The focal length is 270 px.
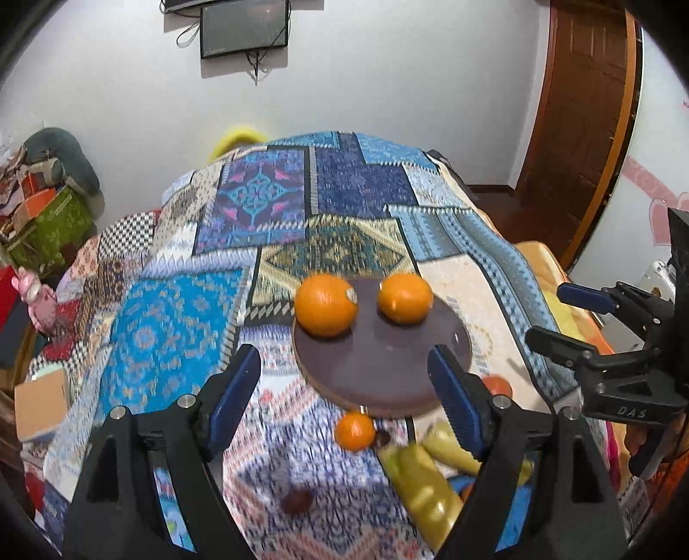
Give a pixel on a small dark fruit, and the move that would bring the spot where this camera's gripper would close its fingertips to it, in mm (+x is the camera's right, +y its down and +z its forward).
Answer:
(297, 501), offset (-35, 131, 12)

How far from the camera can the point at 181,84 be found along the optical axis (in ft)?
2.640

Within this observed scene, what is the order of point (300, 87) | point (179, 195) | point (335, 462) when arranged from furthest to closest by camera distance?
point (300, 87) → point (179, 195) → point (335, 462)

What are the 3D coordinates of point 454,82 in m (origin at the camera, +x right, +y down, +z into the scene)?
(0.666, -1.197, 1.199)

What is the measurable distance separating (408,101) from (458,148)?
0.559 m

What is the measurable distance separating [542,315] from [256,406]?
0.376m

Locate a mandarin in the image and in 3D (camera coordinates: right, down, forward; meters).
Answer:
(355, 430), at (0.007, 0.119, 0.181)

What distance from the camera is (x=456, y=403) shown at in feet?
0.263

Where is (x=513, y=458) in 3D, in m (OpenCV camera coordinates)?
(0.043, 0.047, 0.046)

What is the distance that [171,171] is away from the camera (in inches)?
42.58

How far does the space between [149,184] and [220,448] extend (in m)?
1.525

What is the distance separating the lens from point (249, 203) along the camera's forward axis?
1.511ft

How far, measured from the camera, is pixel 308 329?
26.4 cm

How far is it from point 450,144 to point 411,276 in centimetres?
166.1

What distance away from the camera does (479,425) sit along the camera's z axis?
64 mm

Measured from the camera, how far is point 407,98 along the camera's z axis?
1.229 metres

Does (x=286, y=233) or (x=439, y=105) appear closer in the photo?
(x=286, y=233)

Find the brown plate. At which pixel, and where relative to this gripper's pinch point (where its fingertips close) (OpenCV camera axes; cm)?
(379,370), offset (3.5, 5.9, 12.6)

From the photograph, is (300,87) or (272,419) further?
(300,87)

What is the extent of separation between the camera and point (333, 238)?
0.405 meters
